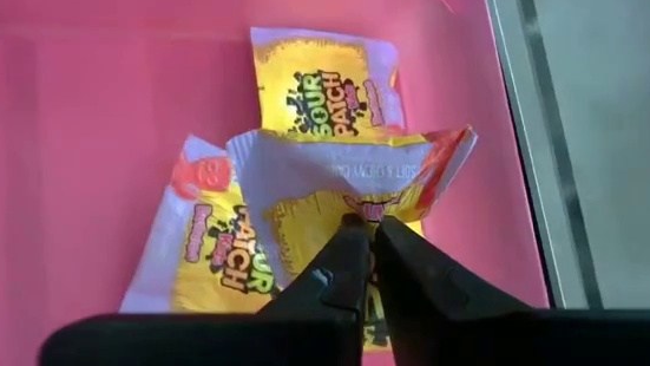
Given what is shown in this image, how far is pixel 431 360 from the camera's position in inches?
2.61

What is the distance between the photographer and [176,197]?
0.542 ft

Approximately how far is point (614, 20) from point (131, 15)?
84.52 inches

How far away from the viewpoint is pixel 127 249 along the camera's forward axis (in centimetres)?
17.1

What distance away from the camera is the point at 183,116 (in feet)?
0.613

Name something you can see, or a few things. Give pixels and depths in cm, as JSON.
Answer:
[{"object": "yellow packet", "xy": [347, 178], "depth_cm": 10.0}]

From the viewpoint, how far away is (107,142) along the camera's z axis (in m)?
0.175

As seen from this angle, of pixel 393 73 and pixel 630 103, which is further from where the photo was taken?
pixel 630 103

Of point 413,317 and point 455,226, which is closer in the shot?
point 413,317

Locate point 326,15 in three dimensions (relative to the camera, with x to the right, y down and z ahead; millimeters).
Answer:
(1, -86, 195)

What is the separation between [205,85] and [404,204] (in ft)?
0.431

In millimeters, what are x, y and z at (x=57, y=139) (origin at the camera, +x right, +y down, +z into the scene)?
(-116, -19, 170)

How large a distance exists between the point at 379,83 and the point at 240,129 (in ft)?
0.258

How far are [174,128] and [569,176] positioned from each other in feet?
5.186

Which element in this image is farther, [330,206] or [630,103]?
[630,103]

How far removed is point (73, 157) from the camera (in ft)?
0.559

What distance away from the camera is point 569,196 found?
54.86 inches

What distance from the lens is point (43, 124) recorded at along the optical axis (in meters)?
0.169
